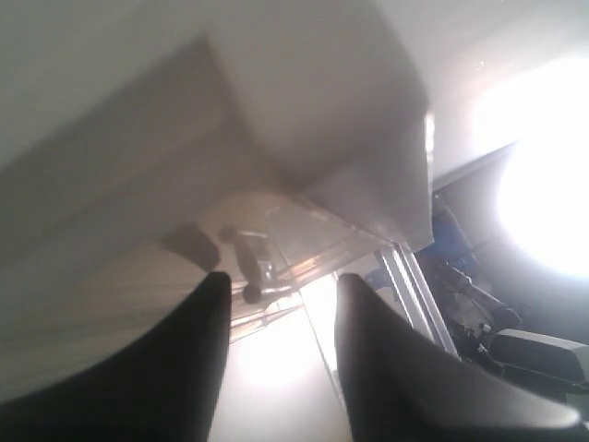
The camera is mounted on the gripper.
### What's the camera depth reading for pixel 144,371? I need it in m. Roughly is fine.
approx. 0.07m

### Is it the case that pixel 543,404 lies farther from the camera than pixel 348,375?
no

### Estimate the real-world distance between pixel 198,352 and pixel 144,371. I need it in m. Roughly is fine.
approx. 0.02m

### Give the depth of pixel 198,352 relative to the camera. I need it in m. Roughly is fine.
approx. 0.09m

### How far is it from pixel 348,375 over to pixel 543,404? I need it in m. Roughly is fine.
approx. 0.05m

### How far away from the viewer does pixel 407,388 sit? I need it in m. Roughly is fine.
approx. 0.07m

